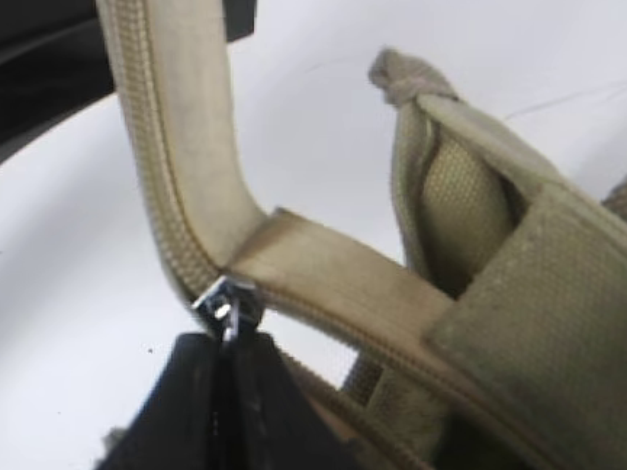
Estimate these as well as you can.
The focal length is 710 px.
In the wrist view, how should the gripper be shifted to sit in line with the bag at pixel x=515, y=399? 1.9 inches to the right, 0.0 inches down.
